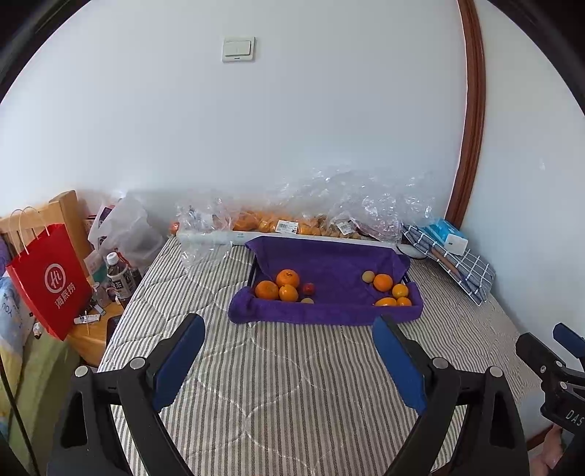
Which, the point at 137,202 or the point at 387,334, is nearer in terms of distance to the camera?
the point at 387,334

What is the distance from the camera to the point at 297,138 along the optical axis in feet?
1.871

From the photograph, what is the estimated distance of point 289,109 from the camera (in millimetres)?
525

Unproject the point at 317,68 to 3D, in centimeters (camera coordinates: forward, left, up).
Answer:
(45.9, -8.0, 50.9)

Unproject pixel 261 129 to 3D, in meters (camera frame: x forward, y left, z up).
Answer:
(0.550, 0.074, 0.342)

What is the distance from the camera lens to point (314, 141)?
57.6 cm

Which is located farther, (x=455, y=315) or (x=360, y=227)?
(x=360, y=227)

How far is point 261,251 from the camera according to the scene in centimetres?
48.4

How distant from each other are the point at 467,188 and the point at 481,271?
32.9 centimetres

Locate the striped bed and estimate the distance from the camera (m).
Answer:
[293,385], 0.270 m

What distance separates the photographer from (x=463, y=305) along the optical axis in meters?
0.411

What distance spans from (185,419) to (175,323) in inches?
6.75

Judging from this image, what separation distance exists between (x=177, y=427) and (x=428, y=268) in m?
0.650

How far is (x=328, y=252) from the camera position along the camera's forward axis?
1.722 ft

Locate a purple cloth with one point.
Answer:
[329,264]

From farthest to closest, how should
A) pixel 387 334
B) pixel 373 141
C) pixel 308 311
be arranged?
pixel 373 141
pixel 308 311
pixel 387 334

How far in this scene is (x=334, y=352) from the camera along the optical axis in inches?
12.65

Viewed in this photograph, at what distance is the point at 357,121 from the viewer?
54.8 cm

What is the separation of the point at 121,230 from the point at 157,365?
598 mm
